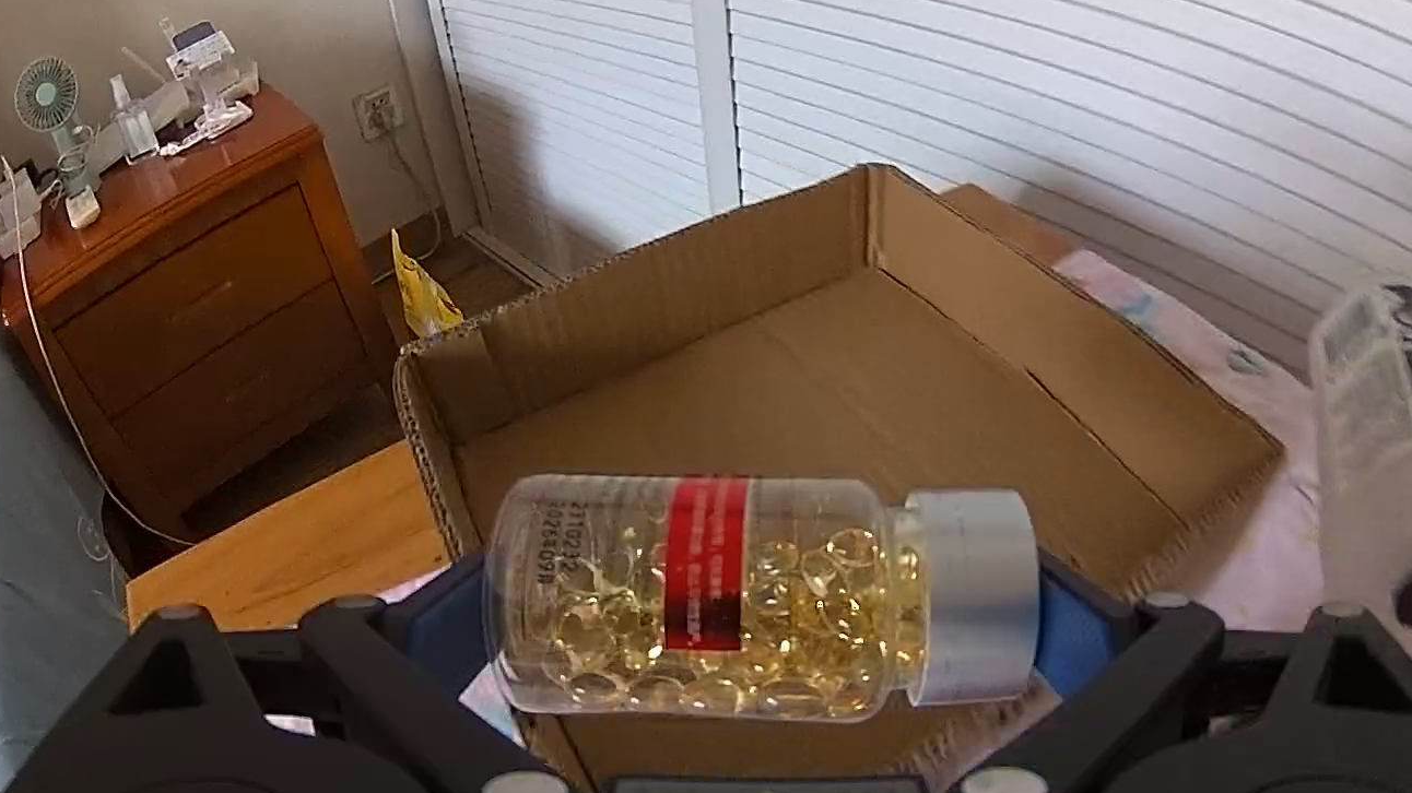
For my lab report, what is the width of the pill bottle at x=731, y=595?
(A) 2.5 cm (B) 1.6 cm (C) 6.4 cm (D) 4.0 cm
(D) 4.0 cm
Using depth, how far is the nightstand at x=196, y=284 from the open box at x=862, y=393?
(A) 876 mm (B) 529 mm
(A) 876 mm
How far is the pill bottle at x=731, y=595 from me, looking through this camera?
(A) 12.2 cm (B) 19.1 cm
(A) 12.2 cm
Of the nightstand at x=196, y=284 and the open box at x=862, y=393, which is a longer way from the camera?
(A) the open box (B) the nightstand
(B) the nightstand
